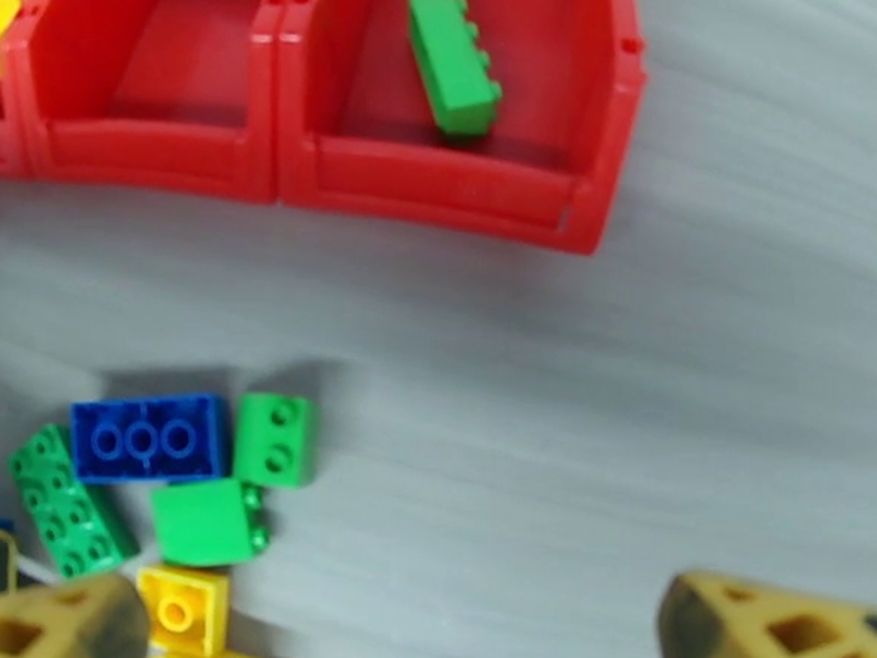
Query: Would moving the gripper ahead by 0.18 metres carry its fingertips past the blue brick at x=172, y=437?
Result: Yes.
Query: Relative to the gripper, is the blue brick at x=172, y=437 positioned on the left or the right in this image?
Result: left
Query: Could you work out how the blue brick at x=172, y=437 must move to reach the sorted green brick at x=454, y=68, in terms of the camera's left/right, up/down and forward/back? (in metres) Count left and up and forward as positive.
Result: (-0.107, +0.143, +0.013)
